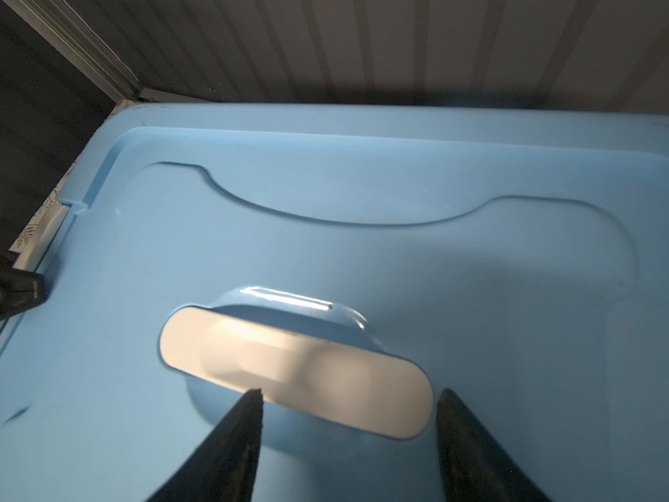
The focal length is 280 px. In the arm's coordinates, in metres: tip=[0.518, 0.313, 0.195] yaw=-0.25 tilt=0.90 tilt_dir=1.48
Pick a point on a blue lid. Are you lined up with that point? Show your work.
Blue lid: at (543, 249)
Where the gripper would land if lowered vertically: (348, 404)
Error right in the picture ≈ 0.074 m
Error up in the picture ≈ 0.048 m
Picture right, in the arm's axes = (cos(yaw), sin(yaw)) = (cos(-0.25), sin(-0.25)) = (0.969, -0.247)
Picture up, in the arm's axes = (-sin(yaw), cos(yaw)) = (0.247, 0.969)
Move = error right × picture right + error up × picture up = 0.074 × (0.969, -0.247) + 0.048 × (0.247, 0.969) = (0.084, 0.028) m
Goal = tip + move = (0.518, 0.313) + (0.084, 0.028) = (0.602, 0.341) m
Distance to move = √(0.084² + 0.028²) = 0.089 m
Lined up (within 0.02 m)? 0.089 ≥ 0.02, so no
